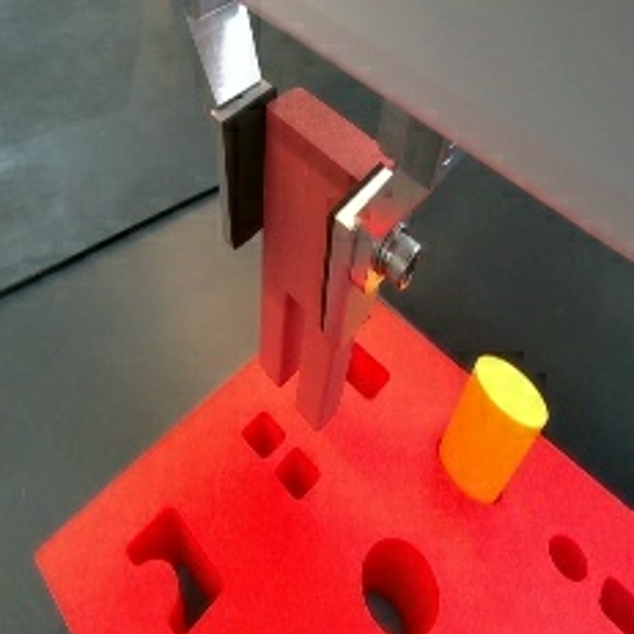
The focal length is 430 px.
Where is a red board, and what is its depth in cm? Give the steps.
Pixel: (281, 525)
Edges: (89, 505), (624, 505)
Span in pixels = 624 - 89 = 535 px
True span ≈ 27.5 cm
Depth = focal length × true span / span in pixels = 430 × 27.5 / 535 = 22.1 cm
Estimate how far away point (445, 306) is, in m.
0.33
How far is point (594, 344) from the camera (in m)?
0.27
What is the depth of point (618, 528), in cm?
21.8
